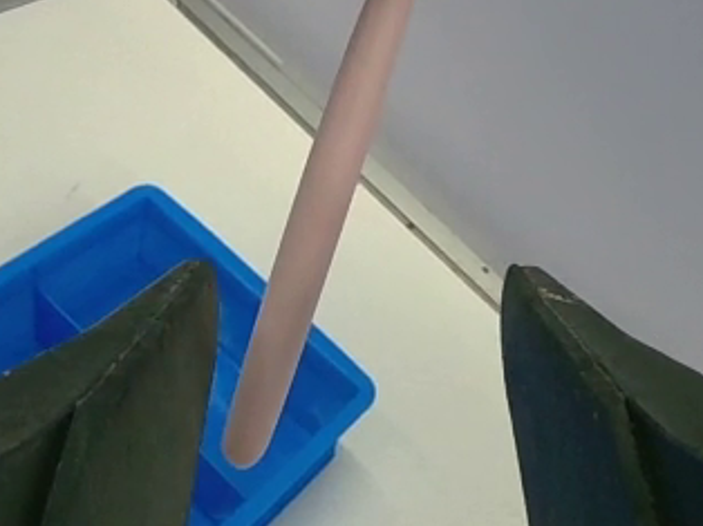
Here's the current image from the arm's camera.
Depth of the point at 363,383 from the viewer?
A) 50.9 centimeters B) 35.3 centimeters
A
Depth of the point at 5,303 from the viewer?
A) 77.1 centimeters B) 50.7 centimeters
B
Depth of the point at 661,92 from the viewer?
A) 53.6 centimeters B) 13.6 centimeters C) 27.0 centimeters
A
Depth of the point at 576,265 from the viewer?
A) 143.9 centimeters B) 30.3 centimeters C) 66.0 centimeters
C
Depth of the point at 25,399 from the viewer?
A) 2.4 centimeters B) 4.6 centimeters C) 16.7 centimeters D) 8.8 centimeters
D
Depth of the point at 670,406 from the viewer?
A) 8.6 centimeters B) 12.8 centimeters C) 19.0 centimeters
A
